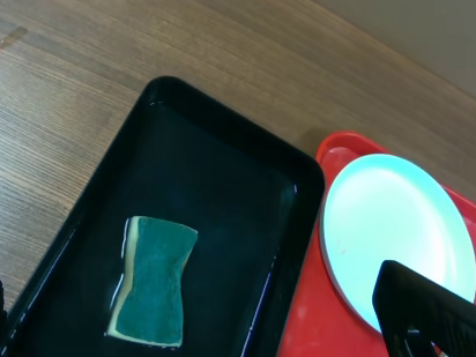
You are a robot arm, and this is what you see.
Question: Suppose the right side of the image were blacked out. Would the part of the red tray seen at <328, 333> be hidden?
Answer: Yes.

Question: For someone facing the lens head-on, which arm, right or left, would have to reach across their body to touch the plate seen at <392, 220>?
Answer: Right.

